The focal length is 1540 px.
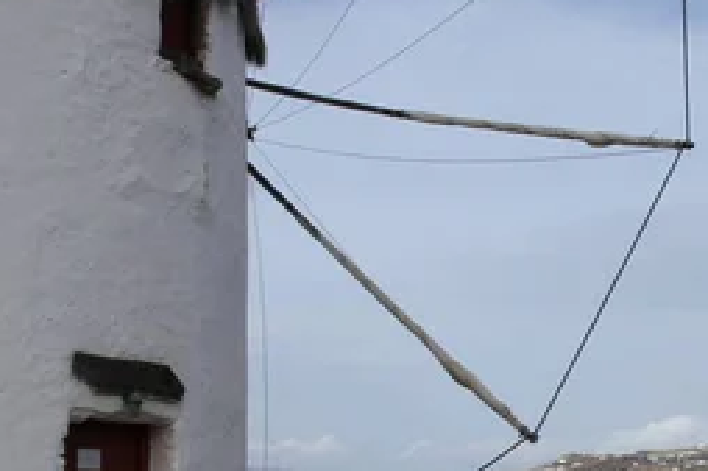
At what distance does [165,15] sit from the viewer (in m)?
10.1

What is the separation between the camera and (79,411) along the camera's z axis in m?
8.68

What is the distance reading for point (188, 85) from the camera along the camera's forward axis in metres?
9.79

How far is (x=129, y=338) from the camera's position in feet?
29.8

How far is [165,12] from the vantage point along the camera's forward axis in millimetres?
10124

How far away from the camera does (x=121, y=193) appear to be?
918cm
